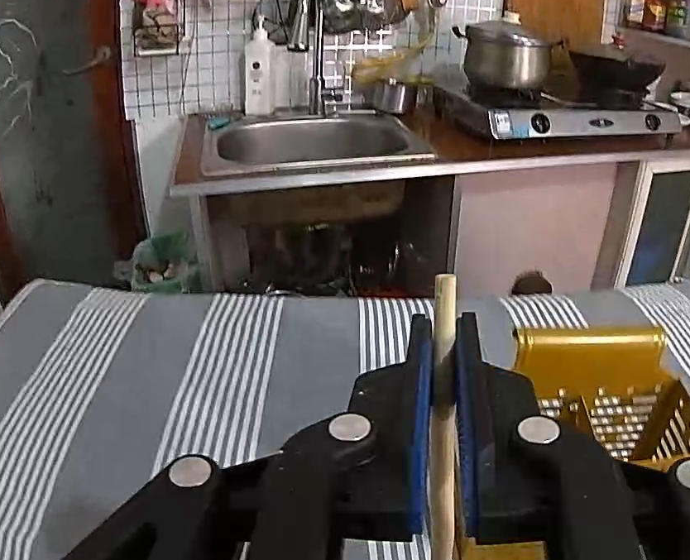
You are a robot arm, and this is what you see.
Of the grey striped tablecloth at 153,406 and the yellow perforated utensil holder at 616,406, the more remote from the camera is the grey striped tablecloth.
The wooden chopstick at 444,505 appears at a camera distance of 10.7cm.
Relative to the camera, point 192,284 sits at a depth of 127.5cm.
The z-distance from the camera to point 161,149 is 145.4cm.
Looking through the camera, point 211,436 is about 43.3cm away.
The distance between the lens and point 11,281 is 155.6cm.
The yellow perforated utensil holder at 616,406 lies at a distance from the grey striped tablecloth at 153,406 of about 39.9cm.
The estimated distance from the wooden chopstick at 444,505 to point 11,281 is 190.2cm.
